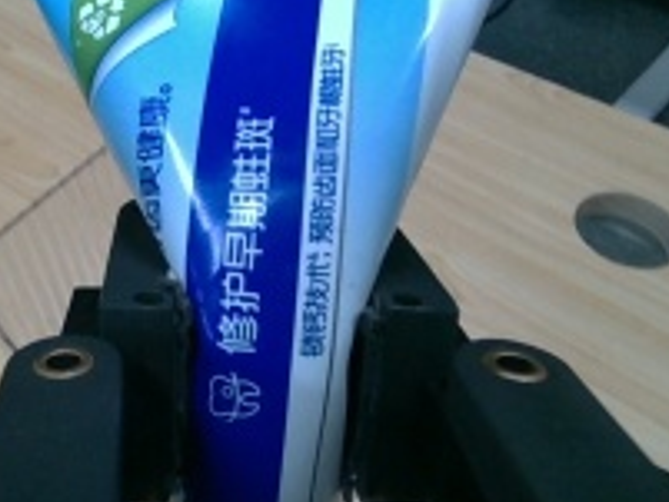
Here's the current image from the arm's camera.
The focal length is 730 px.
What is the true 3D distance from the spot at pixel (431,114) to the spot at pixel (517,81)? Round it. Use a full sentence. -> The segment joining the spot at pixel (431,114) and the spot at pixel (517,81) has a length of 40 cm.
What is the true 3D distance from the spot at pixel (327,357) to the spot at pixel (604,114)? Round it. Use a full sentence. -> The segment joining the spot at pixel (327,357) and the spot at pixel (604,114) has a length of 41 cm.
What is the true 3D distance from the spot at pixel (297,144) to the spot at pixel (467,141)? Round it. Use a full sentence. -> The segment joining the spot at pixel (297,144) and the spot at pixel (467,141) has a length of 36 cm.
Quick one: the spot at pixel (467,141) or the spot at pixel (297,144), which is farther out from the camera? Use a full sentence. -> In terms of distance to the camera, between the spot at pixel (297,144) and the spot at pixel (467,141) the larger belongs to the spot at pixel (467,141).
